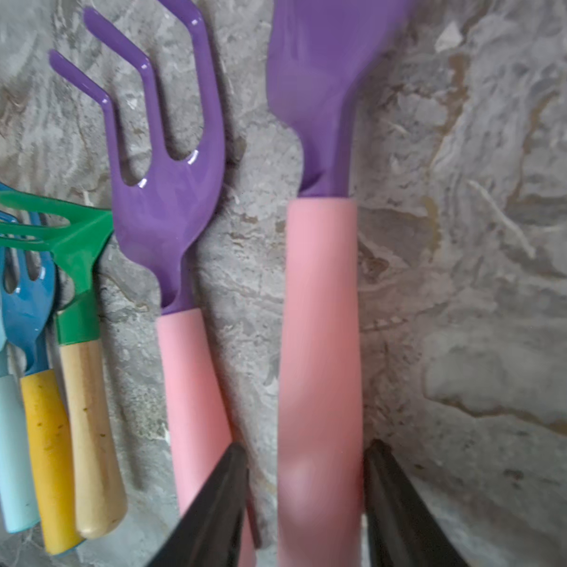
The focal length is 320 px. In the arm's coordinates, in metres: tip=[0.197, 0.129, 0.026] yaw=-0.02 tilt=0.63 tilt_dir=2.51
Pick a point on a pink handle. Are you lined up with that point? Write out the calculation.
Pink handle: pixel (319, 438)
Spot straight below the gripper: (310, 460)
Offset right in the image ≈ 0.008 m
Offset up in the image ≈ 0.014 m
Image right, in the arm's axes = (cos(yaw), sin(yaw)) = (cos(-0.02), sin(-0.02)) = (1.000, -0.020)
Image up, in the arm's axes = (-sin(yaw), cos(yaw)) = (0.020, 1.000)
Move = offset right × image right + offset up × image up = 0.008 × (1.000, -0.020) + 0.014 × (0.020, 1.000) = (0.008, 0.014) m
New position = tip + move = (0.197, 0.129) + (0.008, 0.014) = (0.205, 0.143) m
Length of the move = √(0.008² + 0.014²) = 0.016 m
Lined up (within 0.02 m)? 0.016 < 0.02, so yes
